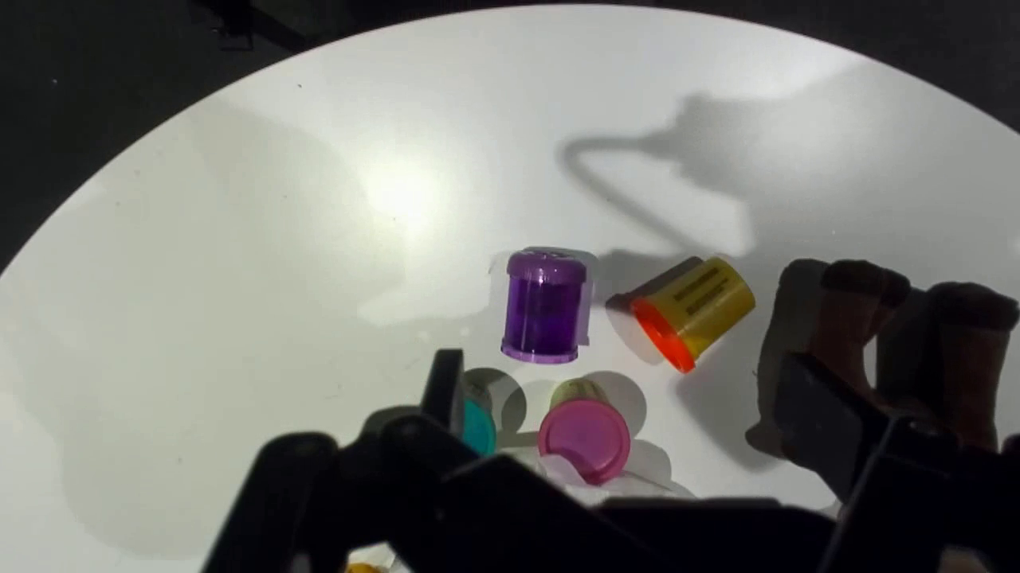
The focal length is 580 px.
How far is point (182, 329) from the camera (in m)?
0.388
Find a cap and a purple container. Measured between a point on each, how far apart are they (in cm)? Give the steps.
Cap: at (582, 432), depth ≈ 32.7 cm
Purple container: at (547, 273), depth ≈ 32.3 cm
Difference in the image plane ≈ 9.1 cm
Depth difference = 32.7 - 32.3 = 0.4 cm
Distance = √(difference in the image plane² + depth difference²) = √(9.1² + 0.4²) = 9.1 cm
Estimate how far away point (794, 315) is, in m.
0.358
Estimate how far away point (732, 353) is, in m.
0.365
